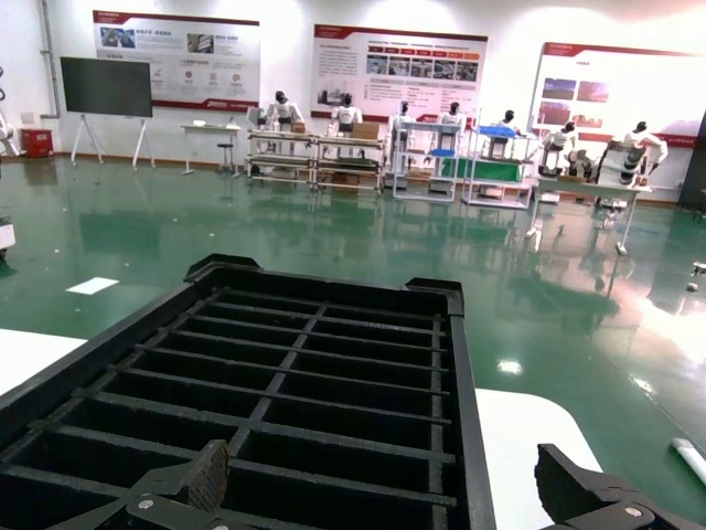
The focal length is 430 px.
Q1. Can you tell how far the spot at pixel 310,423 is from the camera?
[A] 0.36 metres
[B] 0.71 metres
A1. [A]

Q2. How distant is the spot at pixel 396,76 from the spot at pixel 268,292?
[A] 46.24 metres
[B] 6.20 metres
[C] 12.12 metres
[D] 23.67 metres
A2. [B]

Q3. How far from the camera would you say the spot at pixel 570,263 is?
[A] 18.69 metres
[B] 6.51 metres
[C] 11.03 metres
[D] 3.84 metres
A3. [D]

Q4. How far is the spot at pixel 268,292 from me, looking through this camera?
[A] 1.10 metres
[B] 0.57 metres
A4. [B]

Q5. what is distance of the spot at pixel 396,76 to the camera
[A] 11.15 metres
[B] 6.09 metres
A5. [B]

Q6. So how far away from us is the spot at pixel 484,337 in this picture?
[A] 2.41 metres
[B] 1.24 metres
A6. [A]

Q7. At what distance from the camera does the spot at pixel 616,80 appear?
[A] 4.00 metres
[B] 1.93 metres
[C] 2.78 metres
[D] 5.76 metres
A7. [D]

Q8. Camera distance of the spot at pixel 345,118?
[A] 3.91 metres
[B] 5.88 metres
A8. [B]

